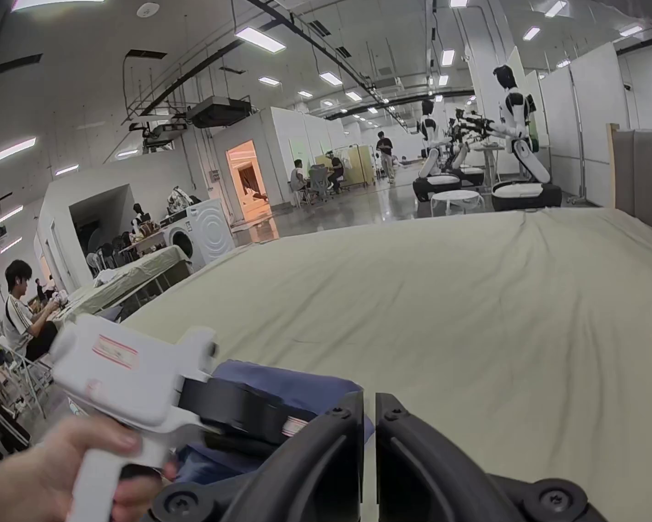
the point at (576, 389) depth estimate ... 6.7 in
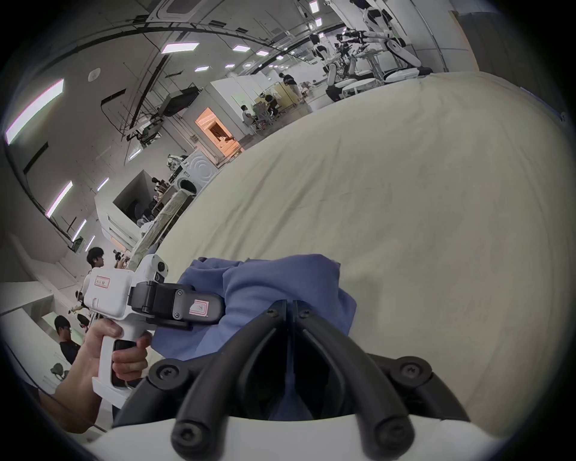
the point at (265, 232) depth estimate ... 10.1 in
